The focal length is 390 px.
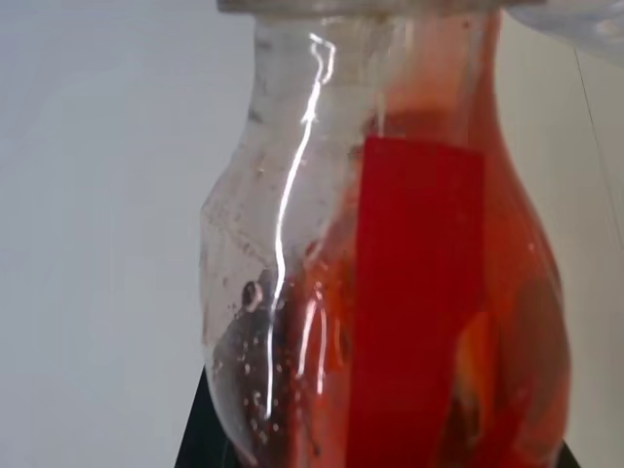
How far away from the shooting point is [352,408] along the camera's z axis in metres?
0.070

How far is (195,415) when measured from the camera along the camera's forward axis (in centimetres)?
6.6

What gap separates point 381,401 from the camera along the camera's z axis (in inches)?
2.94

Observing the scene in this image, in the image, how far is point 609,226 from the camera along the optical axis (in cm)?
26.8

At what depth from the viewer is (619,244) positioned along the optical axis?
0.264m

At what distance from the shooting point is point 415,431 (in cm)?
6.2

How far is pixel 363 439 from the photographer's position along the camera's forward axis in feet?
0.198

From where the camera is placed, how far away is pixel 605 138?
27.2cm

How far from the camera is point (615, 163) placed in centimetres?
26.7
